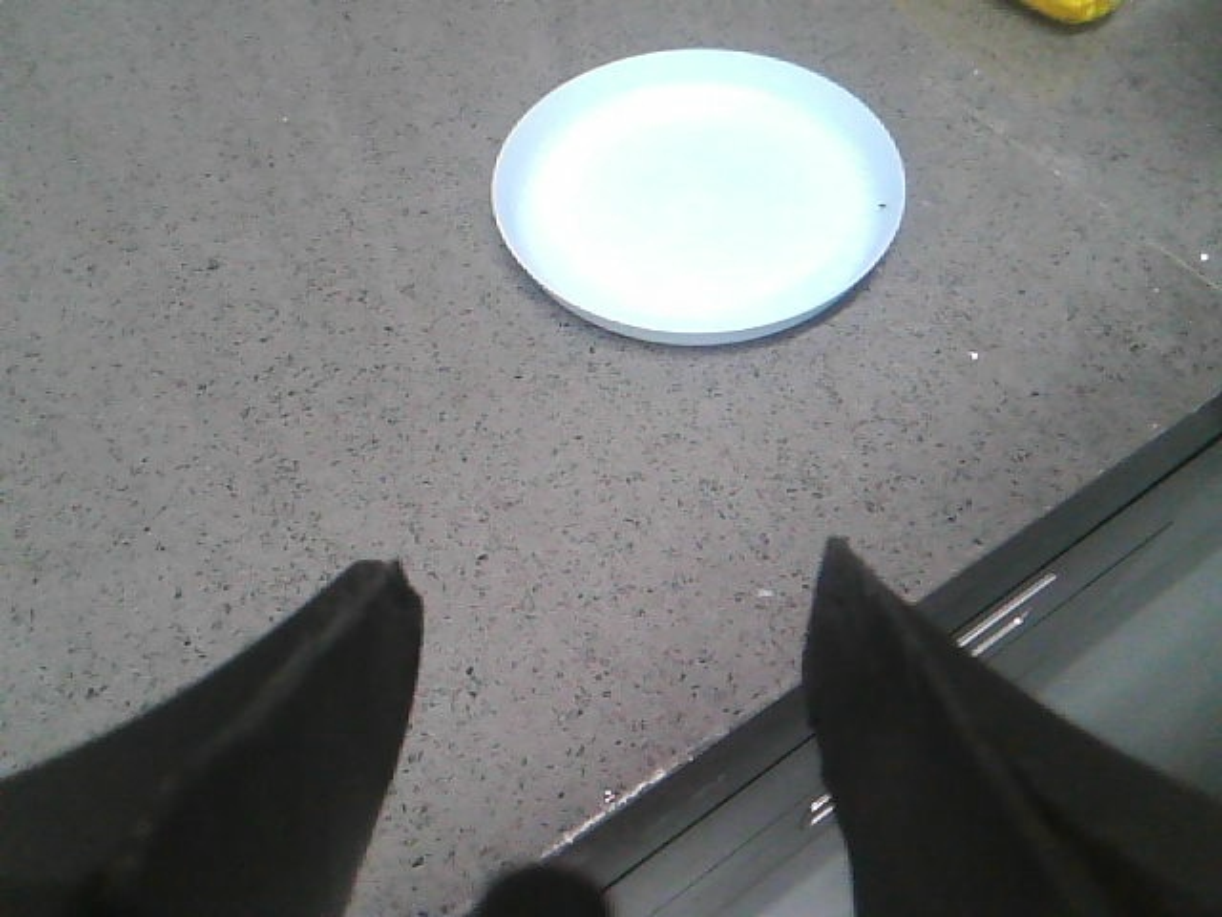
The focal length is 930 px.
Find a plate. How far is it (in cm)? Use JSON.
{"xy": [694, 195], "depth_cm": 43.1}
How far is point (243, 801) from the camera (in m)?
0.077
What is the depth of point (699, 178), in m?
0.437
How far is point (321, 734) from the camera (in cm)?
9.0
